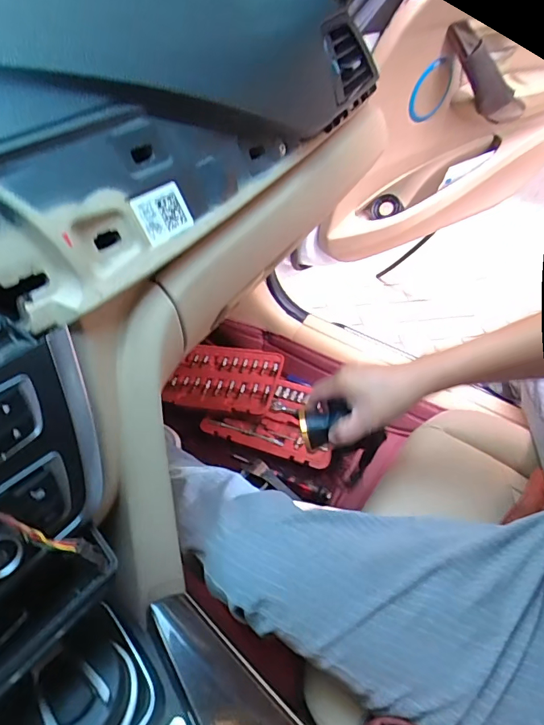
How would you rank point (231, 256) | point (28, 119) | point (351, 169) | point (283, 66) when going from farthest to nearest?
1. point (351, 169)
2. point (283, 66)
3. point (231, 256)
4. point (28, 119)

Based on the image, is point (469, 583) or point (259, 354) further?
point (259, 354)

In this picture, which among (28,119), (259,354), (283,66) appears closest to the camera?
(28,119)

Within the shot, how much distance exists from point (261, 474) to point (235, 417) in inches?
5.23

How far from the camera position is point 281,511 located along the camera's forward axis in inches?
16.35

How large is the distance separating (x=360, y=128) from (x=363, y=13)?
37.3 cm

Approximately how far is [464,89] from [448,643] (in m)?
1.164

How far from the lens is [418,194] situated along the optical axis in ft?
4.038

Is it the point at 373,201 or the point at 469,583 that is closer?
the point at 469,583

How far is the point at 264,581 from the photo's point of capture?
14.59 inches

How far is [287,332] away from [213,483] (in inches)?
20.60

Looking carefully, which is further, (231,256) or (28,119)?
(231,256)

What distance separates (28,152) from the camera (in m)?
0.253

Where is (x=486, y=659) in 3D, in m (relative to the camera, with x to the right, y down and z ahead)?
(0.168, 0.233, 0.359)

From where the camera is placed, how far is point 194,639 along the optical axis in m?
0.359

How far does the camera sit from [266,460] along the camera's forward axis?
0.817 meters

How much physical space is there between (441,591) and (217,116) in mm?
425

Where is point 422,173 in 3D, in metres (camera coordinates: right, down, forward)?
(0.389, -0.488, 1.180)

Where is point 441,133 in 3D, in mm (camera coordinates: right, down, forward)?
(421, -567, 1130)

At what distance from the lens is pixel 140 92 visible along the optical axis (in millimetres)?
310

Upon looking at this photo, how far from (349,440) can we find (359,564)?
0.147m

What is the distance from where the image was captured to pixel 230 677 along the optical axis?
347 millimetres

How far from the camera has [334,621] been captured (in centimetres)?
36.2
